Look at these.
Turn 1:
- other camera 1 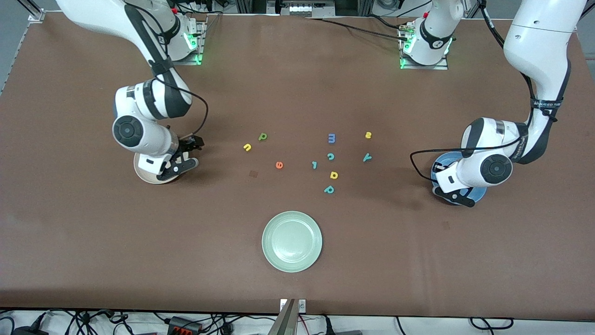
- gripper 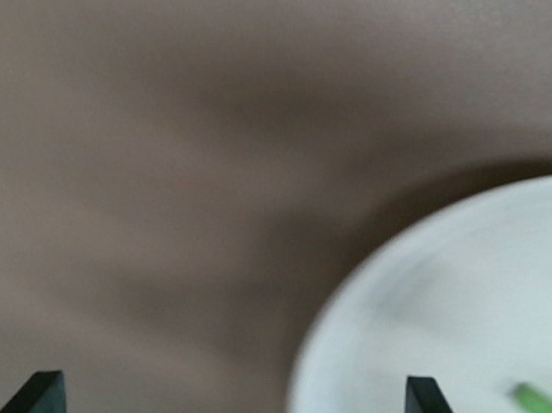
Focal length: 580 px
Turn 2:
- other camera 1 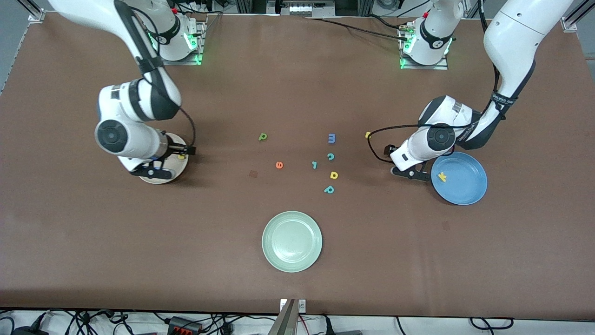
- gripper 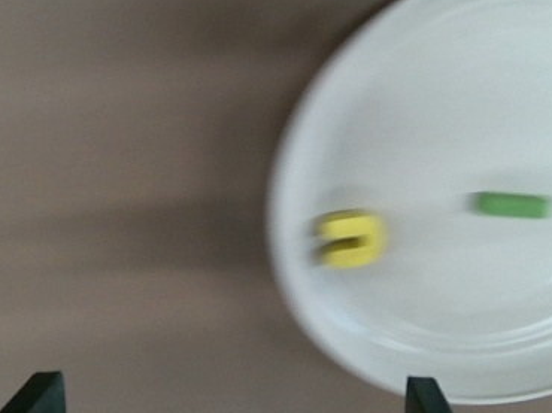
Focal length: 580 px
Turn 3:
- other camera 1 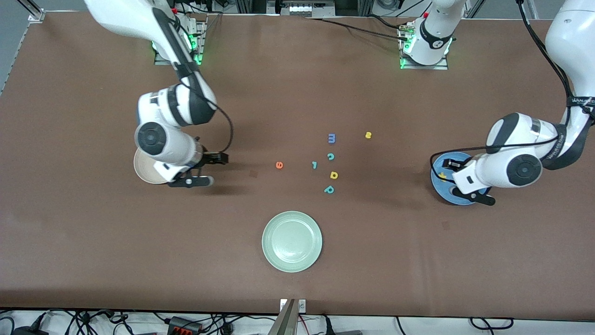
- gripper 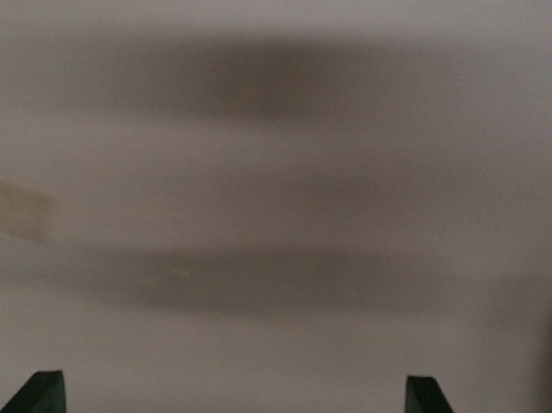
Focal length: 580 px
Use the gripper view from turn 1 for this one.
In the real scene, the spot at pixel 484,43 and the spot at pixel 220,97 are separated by 3.6 in, point to point.
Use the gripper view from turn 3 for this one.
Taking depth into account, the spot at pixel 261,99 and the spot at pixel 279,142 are 0.7 in apart.
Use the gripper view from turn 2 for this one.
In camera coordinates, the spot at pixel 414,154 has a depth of 9.3 in.
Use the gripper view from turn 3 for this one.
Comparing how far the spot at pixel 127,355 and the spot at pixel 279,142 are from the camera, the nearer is the spot at pixel 279,142.
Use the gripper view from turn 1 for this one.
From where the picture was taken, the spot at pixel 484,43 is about 7.3 in away.
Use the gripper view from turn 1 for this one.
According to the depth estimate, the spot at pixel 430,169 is 8.0 in from the camera.
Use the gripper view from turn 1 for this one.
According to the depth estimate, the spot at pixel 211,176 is 8.4 in from the camera.
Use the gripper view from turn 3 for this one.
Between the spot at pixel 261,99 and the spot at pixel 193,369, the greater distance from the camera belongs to the spot at pixel 193,369.
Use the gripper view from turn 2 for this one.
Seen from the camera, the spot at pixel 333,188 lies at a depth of 9.4 in.
